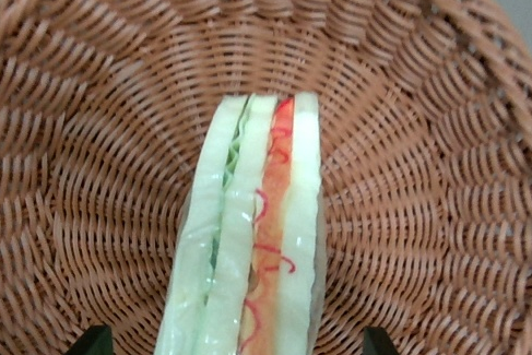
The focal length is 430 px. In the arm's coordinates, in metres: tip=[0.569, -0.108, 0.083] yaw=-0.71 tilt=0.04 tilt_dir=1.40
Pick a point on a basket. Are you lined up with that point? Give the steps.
Basket: at (81, 90)
Where the gripper would land: (241, 332)
Offset right in the image ≈ -0.087 m
Offset up in the image ≈ 0.101 m
Image right, in the arm's axes = (cos(yaw), sin(yaw)) = (cos(-0.71), sin(-0.71)) = (0.758, -0.652)
Image up, in the arm's axes = (-sin(yaw), cos(yaw)) = (0.652, 0.758)
Move = offset right · image right + offset up · image up = -0.087 · (0.758, -0.652) + 0.101 · (0.652, 0.758) = (0.000, 0.133) m
New position = tip + move = (0.569, -0.108) + (0.000, 0.133) = (0.569, 0.025) m
Distance to move = √(0.000² + 0.133²) = 0.133 m
Lined up (within 0.02 m)? 0.133 ≥ 0.02, so no
